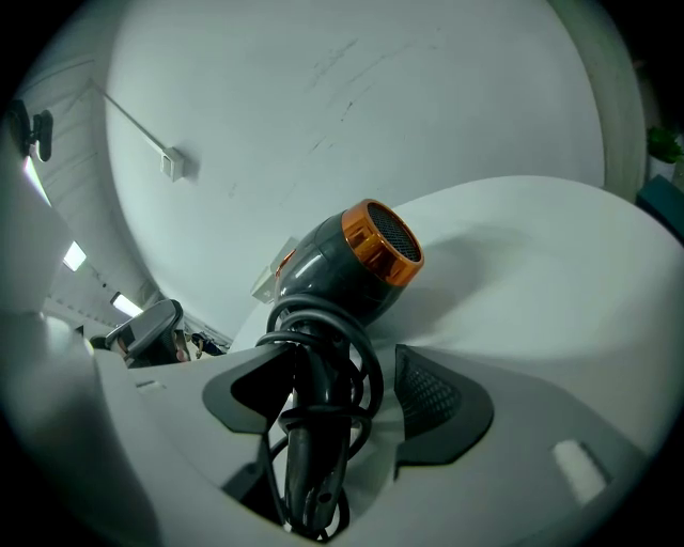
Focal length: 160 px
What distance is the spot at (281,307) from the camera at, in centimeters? 10.6 centimeters
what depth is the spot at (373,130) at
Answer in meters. 0.241 meters
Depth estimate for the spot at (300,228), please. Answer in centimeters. 45.0 centimeters
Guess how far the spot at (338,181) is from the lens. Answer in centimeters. 33.0 centimeters
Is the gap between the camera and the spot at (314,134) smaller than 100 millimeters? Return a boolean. false
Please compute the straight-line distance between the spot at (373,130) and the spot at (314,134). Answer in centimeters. 11.6 centimeters
